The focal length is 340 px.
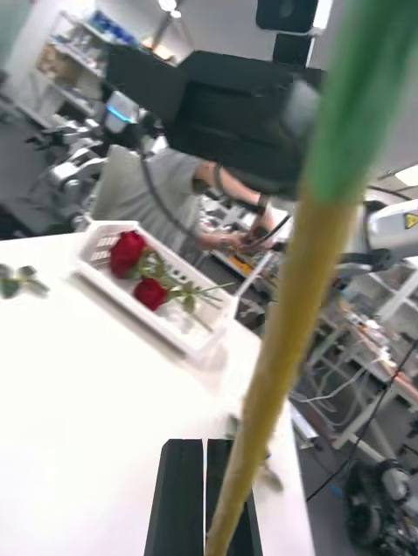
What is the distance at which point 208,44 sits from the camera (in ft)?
15.946

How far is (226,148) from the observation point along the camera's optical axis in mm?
209

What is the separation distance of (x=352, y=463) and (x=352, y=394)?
55.76 inches

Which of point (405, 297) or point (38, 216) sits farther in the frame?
point (405, 297)

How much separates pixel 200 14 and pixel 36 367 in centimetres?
557.0

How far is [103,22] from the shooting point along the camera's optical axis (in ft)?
16.930

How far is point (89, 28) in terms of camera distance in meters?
5.198

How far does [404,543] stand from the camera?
1.844 meters

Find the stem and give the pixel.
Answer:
(288, 348)

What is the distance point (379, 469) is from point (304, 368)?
1.617 m

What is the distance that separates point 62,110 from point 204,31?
256.1 cm

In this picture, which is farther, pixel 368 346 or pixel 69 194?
pixel 368 346

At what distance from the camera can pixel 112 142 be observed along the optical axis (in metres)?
2.252

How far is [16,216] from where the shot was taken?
86.14 inches

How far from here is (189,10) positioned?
4631 mm

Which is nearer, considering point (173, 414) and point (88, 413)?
point (88, 413)

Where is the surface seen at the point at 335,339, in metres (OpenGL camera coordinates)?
(1.647, -0.811, -4.467)

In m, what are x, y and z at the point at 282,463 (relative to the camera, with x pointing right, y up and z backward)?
(0.133, -0.340, -0.623)
